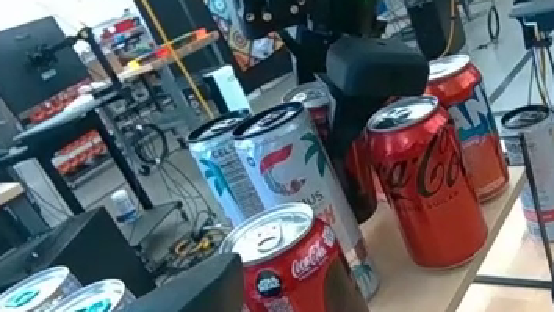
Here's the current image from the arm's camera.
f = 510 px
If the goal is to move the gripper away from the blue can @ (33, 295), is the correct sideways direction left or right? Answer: right
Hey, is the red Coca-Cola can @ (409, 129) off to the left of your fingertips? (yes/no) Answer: No
